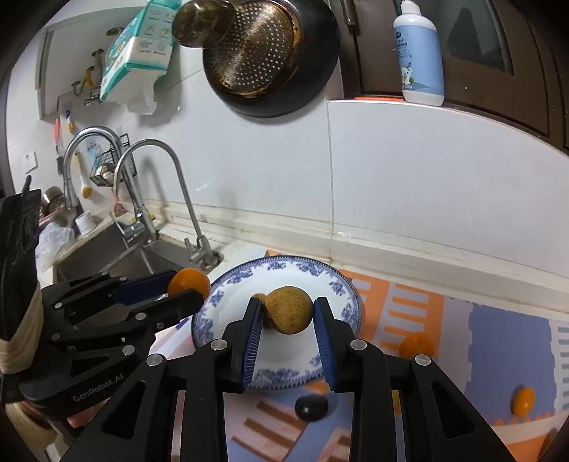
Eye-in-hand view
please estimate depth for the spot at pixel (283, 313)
10.5 cm
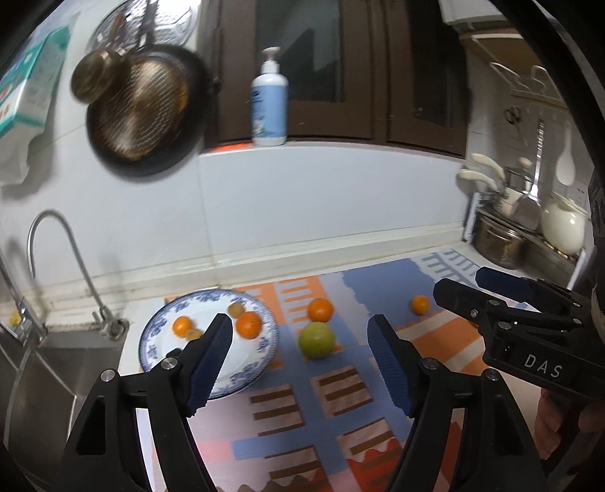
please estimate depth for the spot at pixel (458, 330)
31.1 cm
